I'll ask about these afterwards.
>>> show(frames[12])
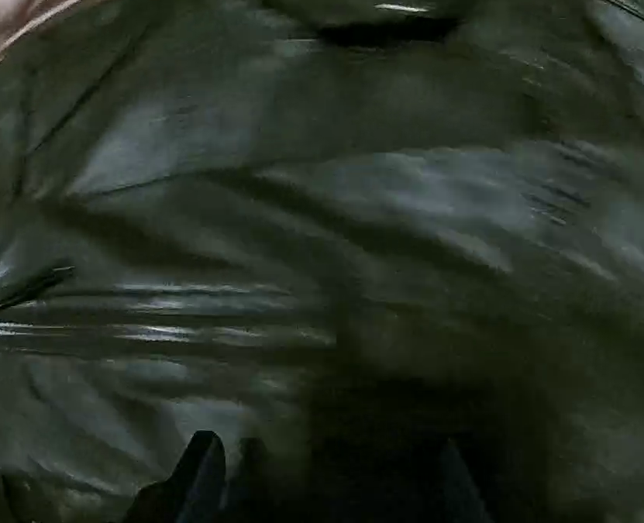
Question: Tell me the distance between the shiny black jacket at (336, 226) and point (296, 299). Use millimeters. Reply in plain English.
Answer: Just about 25 mm.

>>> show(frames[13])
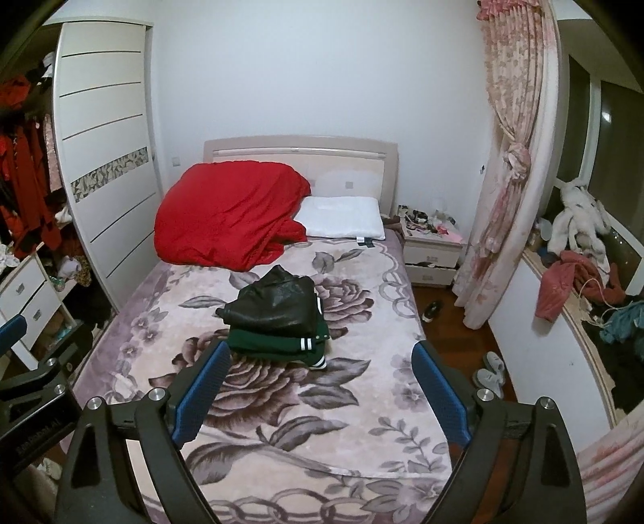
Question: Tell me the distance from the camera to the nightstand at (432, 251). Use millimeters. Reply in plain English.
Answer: I'd estimate 1643 mm.

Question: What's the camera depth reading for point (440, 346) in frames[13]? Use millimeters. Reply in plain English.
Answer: I'd estimate 1450 mm.

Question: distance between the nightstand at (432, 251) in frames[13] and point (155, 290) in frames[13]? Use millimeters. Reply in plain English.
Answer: That's roughly 1840 mm.

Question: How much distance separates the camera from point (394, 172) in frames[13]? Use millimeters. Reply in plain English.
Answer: About 1583 mm.

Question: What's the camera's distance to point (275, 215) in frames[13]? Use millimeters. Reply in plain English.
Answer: Looks like 1437 mm.

